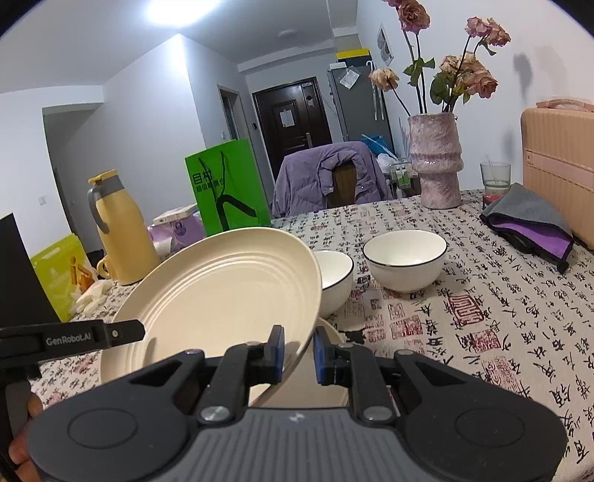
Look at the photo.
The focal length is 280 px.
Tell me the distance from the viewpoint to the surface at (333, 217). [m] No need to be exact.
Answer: 0.76 metres.
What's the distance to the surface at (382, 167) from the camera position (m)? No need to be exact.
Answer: 2.09 metres.
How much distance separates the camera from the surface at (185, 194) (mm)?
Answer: 3020 millimetres.
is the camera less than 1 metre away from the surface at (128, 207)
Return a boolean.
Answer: True
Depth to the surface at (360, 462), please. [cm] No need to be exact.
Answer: 4 centimetres.
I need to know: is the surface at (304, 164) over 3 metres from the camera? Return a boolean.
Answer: False
